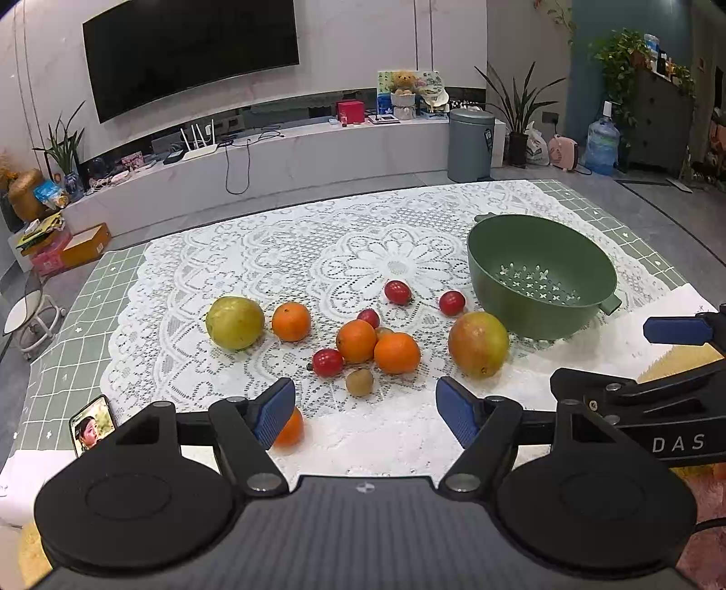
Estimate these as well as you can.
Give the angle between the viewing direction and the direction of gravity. ~50°.
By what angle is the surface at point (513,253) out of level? ~79°.
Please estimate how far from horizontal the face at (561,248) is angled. ~74°.
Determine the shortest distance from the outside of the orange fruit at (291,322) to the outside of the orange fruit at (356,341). ~4.8 cm.
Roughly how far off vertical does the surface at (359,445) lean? ~90°.
